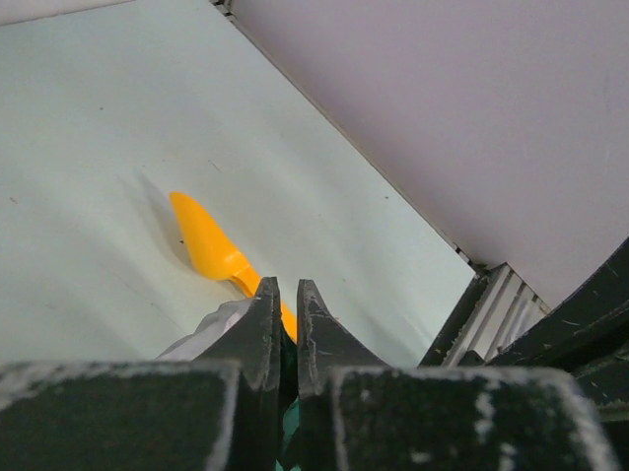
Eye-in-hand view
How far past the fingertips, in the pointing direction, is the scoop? about 20.3 centimetres
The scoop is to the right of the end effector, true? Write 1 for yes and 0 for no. 0
